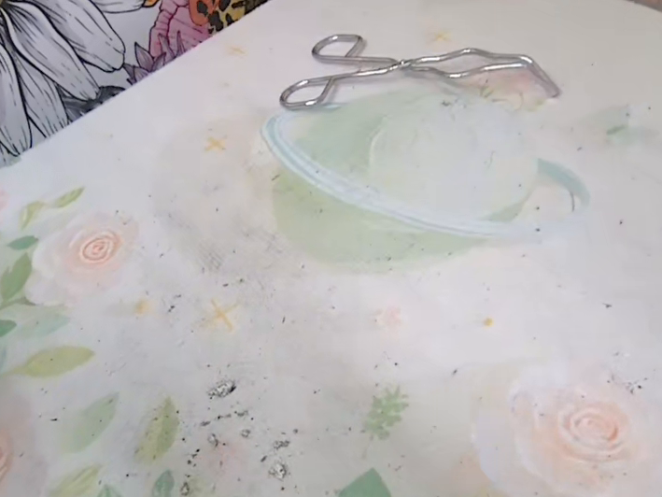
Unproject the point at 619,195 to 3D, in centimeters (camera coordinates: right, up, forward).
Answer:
(19.1, 2.9, 43.2)

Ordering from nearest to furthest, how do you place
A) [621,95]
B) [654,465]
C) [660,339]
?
[654,465] < [660,339] < [621,95]

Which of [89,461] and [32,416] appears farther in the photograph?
[32,416]

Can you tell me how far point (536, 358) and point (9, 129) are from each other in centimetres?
56.2

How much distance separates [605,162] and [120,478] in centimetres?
37.8

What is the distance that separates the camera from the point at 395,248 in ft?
1.449

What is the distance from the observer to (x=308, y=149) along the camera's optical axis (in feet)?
1.758

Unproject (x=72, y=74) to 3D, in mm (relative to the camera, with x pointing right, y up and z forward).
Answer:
(-263, 157, 683)

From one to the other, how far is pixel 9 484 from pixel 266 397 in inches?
6.61

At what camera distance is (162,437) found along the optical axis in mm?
371

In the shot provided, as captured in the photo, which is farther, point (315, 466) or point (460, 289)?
point (460, 289)

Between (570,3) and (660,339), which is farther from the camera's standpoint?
(570,3)

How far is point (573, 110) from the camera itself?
0.501m

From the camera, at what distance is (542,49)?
1.840 ft

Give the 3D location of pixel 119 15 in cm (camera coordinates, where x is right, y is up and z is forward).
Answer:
(-21.4, 21.0, 69.0)

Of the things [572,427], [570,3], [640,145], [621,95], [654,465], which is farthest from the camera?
[570,3]

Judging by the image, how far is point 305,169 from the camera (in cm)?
51.9

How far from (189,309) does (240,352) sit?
0.193 ft

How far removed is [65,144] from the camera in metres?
0.619

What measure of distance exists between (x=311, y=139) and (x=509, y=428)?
0.971ft

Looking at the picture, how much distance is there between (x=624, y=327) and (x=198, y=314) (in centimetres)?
27.2

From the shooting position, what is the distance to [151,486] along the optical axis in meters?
0.349

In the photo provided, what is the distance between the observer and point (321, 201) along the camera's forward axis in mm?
490
